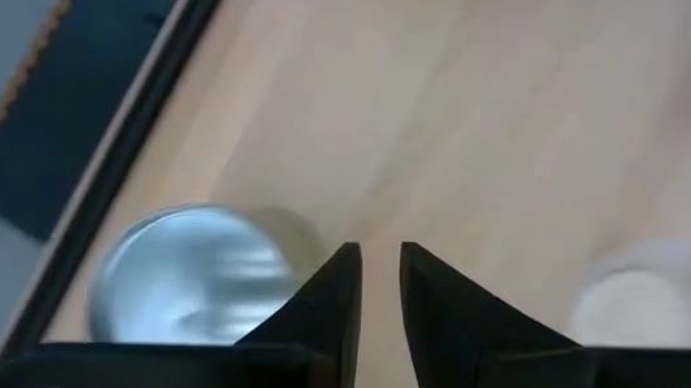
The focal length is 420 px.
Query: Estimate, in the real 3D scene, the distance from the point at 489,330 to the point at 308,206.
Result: Somewhere around 6.8 in.
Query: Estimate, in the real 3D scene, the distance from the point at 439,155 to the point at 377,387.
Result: Somewhere around 5.0 in.
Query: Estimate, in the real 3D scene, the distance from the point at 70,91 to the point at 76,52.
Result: Somewhere around 4.7 in.
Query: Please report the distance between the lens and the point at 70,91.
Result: It's about 49.0 in away.
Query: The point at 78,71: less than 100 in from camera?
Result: yep
